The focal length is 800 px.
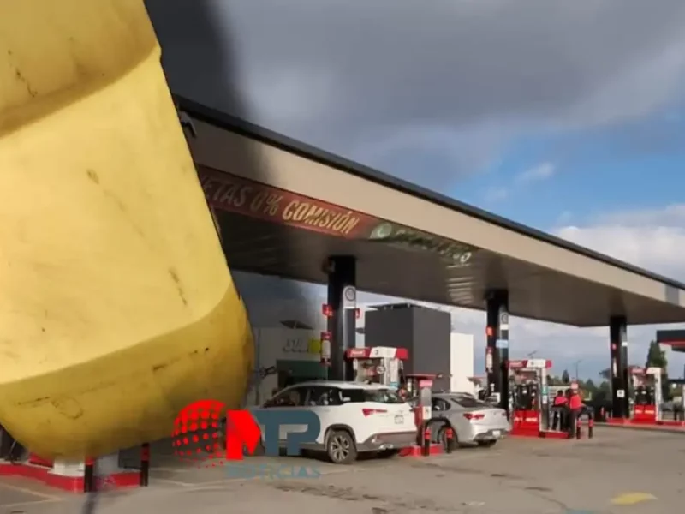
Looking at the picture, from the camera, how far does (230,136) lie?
11.8 meters

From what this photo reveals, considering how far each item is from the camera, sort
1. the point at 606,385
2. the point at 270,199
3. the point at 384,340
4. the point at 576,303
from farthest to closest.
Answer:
the point at 606,385 > the point at 384,340 > the point at 576,303 > the point at 270,199

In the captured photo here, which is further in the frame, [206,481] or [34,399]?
[206,481]

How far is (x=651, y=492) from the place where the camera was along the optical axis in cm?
1220

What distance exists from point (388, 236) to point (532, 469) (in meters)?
6.26

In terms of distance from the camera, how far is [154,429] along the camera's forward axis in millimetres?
1702

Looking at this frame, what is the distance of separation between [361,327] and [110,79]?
21.7m

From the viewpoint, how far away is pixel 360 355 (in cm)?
2044

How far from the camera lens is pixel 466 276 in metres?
25.6

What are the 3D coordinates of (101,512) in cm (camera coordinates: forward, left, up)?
(932, 282, -299)

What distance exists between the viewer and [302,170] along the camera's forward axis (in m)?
14.7

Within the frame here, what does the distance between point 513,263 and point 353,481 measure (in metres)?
11.9

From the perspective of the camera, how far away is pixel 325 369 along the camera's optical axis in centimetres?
2339

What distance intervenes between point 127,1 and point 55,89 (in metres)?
0.22

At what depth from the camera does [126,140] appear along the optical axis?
1.60 m

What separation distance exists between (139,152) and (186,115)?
0.31m

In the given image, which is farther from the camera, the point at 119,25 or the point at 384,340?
the point at 384,340

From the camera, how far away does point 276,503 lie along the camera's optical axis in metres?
10.2

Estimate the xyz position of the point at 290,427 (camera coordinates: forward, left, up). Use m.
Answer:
(16.66, 1.08, -3.55)

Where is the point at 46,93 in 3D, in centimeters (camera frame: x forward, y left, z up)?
(156, 58, 32)

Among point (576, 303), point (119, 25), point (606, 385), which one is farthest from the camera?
point (606, 385)

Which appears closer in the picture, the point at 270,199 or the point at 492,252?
the point at 270,199

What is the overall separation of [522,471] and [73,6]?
1442cm
